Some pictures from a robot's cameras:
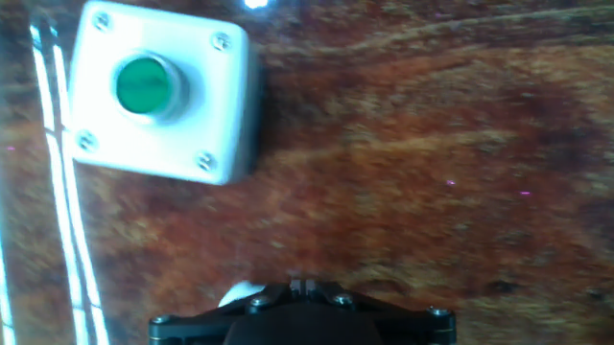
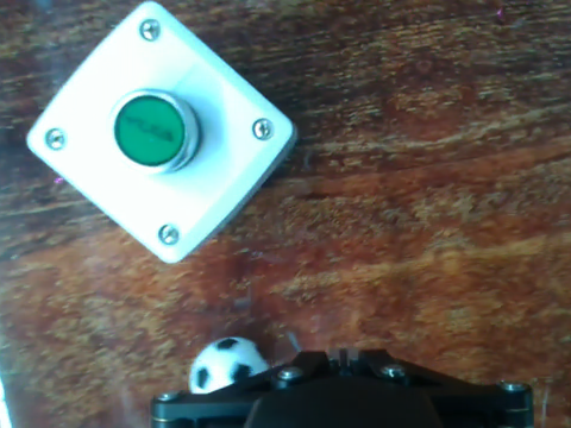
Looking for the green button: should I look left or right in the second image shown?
left
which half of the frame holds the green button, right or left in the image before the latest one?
left
